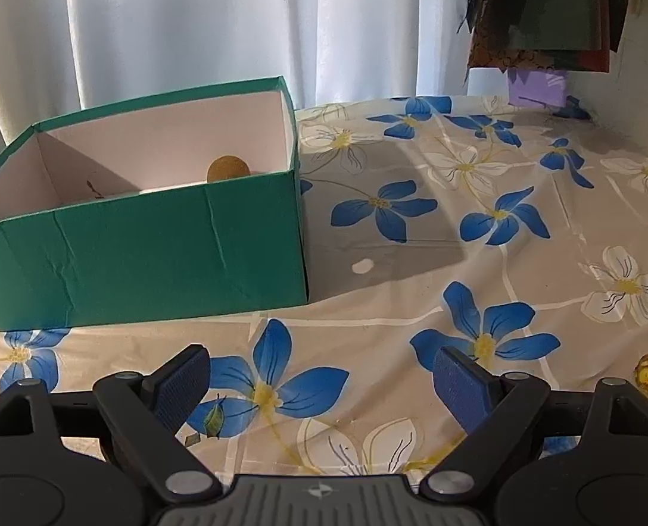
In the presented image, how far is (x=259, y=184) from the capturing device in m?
0.25

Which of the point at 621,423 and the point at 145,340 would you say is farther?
the point at 145,340

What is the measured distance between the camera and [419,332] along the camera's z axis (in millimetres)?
292

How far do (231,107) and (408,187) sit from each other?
7.67 inches

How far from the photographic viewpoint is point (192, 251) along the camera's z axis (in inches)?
10.89

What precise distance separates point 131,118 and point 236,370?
290mm

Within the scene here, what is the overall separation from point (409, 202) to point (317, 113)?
0.743 ft

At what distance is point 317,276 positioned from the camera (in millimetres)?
346

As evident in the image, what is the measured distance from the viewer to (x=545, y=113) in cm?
58.2

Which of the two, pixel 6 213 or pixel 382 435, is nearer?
pixel 382 435

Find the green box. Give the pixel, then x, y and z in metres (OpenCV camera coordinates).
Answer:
(137, 251), at (-0.121, -0.007, 0.270)

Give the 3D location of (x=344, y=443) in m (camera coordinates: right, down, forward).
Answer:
(0.012, 0.102, 0.236)

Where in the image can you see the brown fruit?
(229, 169)

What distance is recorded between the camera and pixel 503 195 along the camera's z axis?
41.9cm

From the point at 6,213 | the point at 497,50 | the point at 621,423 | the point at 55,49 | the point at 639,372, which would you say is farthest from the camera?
the point at 55,49

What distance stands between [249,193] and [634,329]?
293mm

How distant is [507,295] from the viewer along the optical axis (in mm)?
316

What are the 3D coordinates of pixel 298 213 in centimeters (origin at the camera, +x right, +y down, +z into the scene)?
(-1.5, -3.0, 27.2)

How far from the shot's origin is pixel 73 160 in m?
0.43
